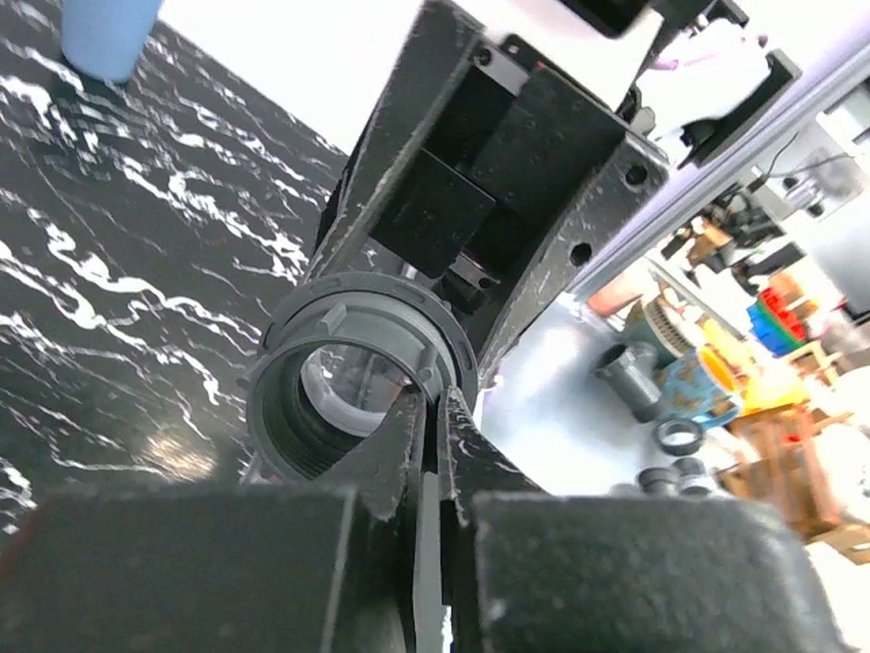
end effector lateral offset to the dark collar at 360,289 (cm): left: 2.1
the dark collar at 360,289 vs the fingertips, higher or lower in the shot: higher
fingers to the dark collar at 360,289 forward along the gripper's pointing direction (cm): 2.9
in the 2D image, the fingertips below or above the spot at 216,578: above
